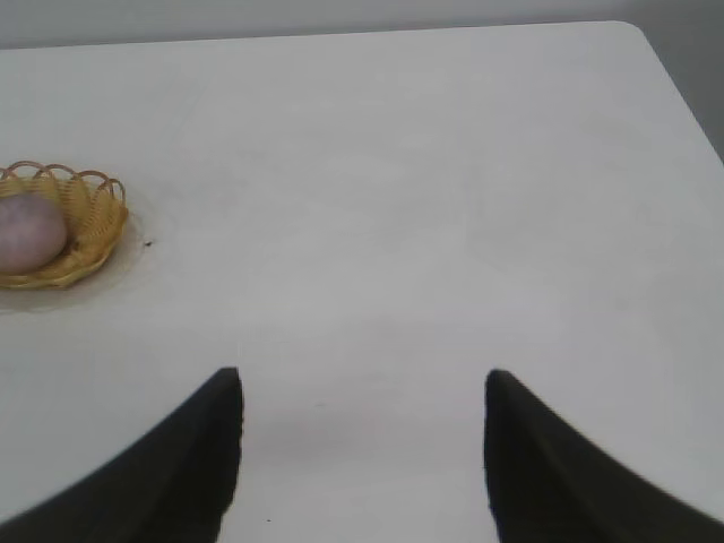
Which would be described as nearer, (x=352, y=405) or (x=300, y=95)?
(x=352, y=405)

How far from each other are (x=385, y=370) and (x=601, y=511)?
0.306 metres

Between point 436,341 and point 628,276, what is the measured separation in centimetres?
14.7

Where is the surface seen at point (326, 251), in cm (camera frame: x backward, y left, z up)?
(-44.5, 3.0, 0.6)

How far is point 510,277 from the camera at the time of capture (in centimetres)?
41.8

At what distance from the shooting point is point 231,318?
0.410m

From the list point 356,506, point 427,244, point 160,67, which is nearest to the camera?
point 356,506

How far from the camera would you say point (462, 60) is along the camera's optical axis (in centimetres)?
60.5

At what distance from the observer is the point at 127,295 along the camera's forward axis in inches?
16.91

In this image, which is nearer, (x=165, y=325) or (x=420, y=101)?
(x=165, y=325)

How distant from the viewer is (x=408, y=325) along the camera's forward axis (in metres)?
0.397

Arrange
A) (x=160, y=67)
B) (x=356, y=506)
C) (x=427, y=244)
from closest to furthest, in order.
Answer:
(x=356, y=506) → (x=427, y=244) → (x=160, y=67)

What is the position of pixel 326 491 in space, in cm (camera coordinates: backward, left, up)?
(-32.9, 2.2, -13.1)

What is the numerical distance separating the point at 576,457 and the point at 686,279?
374 millimetres

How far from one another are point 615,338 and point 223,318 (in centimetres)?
26.5

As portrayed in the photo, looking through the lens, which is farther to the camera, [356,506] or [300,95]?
[300,95]

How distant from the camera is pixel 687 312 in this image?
1.280ft

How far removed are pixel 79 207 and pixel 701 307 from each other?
1.538 feet

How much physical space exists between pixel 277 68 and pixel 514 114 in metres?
0.251

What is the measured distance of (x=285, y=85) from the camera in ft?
1.943

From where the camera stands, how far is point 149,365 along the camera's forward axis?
1.277 ft

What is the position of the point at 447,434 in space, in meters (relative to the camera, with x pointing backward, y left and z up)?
(-0.345, -0.048, -0.104)

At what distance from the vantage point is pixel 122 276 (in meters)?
0.442
